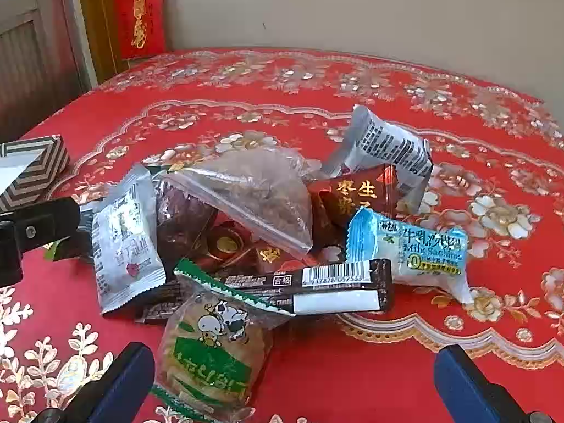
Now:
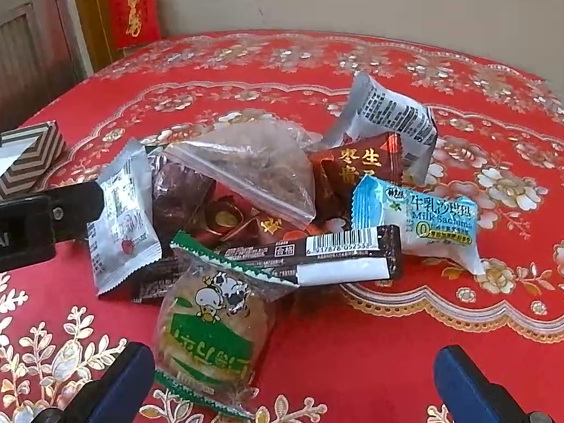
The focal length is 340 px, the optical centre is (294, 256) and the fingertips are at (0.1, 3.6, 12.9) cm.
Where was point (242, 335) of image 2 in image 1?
[241, 360]
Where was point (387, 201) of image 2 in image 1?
[380, 234]
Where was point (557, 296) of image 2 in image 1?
[543, 324]
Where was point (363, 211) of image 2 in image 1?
[357, 243]
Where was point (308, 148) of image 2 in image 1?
[307, 176]
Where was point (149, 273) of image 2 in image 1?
[153, 296]
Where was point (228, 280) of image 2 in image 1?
[229, 309]
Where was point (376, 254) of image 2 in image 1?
[368, 287]
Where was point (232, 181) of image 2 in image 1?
[234, 210]
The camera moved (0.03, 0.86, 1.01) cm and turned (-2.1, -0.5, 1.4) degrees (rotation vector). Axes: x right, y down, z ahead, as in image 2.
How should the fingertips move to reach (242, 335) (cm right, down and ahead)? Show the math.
Match in image 1: (241, 360)
Lens distortion: too large to triangulate
Depth by eye: about 13.2 cm
Right of the camera = (x - centre x) * depth / focal length = (242 - 294) * 13.2 / 340 = -2.0 cm
Down from the camera = (y - centre y) * depth / focal length = (335 - 256) * 13.2 / 340 = 3.1 cm
From the fingertips = (right, down, depth) - fingertips = (-2.0, 3.1, 13.2) - (0.1, 3.6, 12.9) = (-2.1, -0.5, 0.3) cm
Would closing now pinch that exact spot? maybe
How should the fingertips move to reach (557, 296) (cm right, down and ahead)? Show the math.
Match in image 1: (543, 324)
Lens distortion: too large to triangulate
Depth by eye: about 16.8 cm
Right of the camera: about 16.9 cm
Down from the camera: about 2.6 cm
From the fingertips = (right, down, depth) - fingertips = (16.9, 2.6, 16.8) - (0.1, 3.6, 12.9) = (16.8, -1.0, 3.9) cm
Would closing now pinch that exact spot? no
